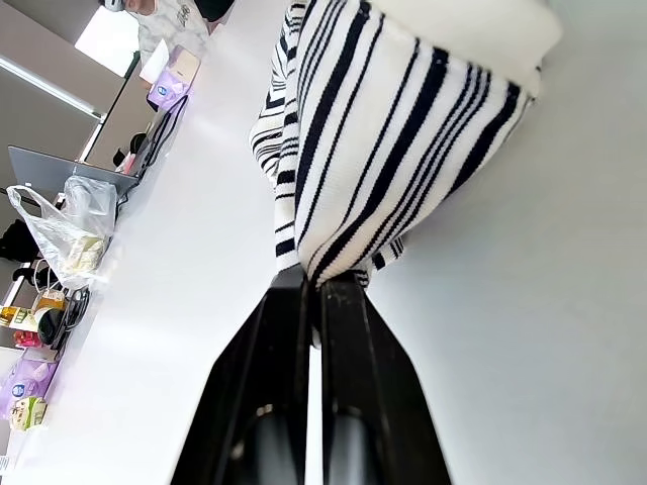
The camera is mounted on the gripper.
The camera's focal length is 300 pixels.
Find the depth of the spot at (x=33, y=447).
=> 418 mm
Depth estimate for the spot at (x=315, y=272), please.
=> 80 mm
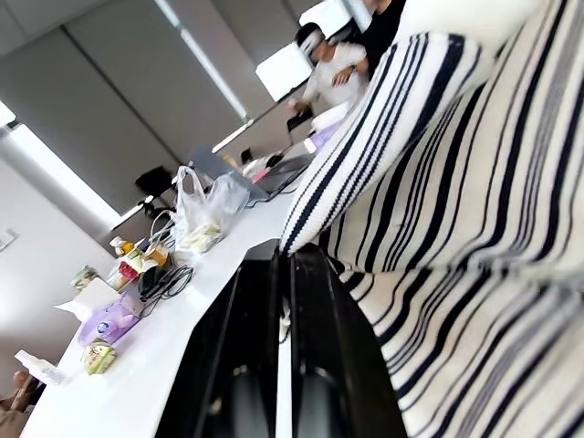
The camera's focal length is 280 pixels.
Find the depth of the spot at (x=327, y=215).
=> 84 mm
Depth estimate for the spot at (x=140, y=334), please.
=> 650 mm
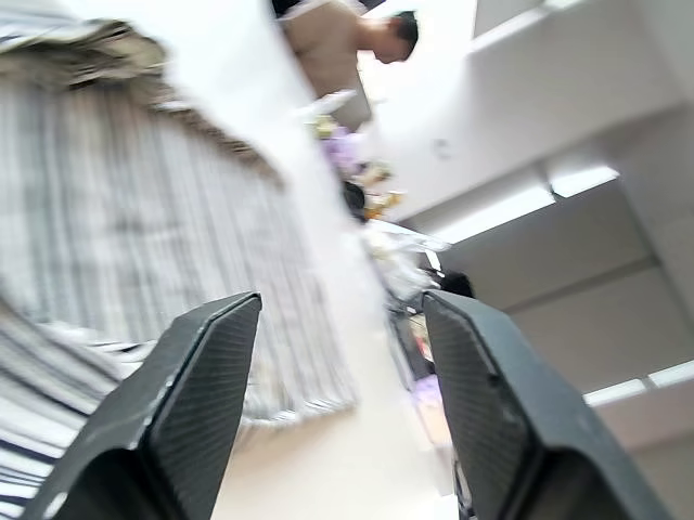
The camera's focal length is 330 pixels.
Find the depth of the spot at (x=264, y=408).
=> 235 mm
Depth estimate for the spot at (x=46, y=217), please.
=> 147 mm
